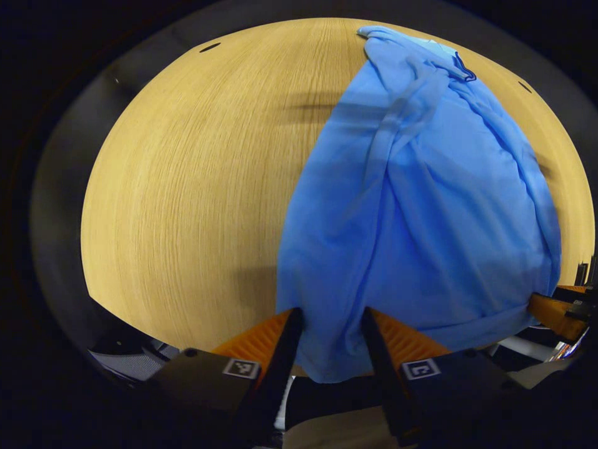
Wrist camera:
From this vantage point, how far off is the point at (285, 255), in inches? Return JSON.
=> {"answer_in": 5.2}
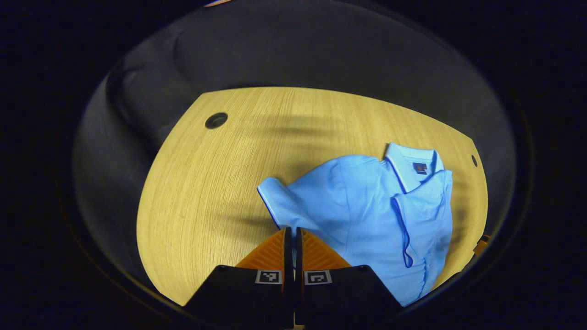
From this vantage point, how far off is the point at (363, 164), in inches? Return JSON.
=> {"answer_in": 8.7}
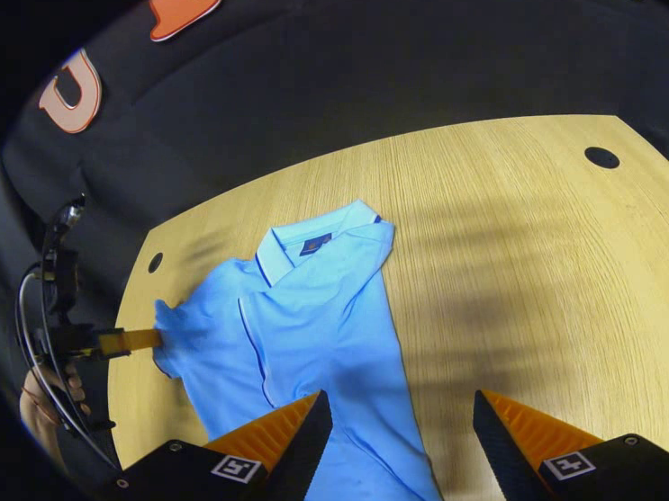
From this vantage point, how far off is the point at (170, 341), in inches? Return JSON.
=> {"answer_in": 14.0}
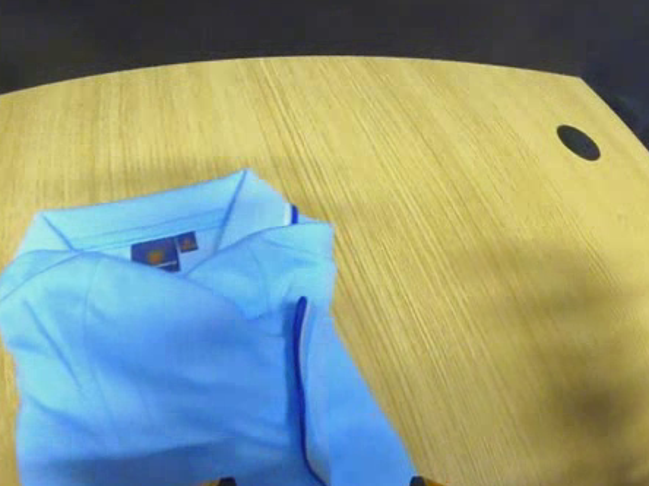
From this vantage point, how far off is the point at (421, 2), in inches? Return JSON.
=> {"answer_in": 14.6}
